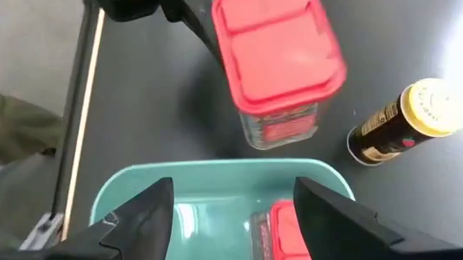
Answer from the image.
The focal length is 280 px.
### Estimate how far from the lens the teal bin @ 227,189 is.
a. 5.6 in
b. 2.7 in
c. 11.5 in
c.

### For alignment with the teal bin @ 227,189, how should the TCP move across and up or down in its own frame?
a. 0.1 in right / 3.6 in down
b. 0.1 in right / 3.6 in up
a.

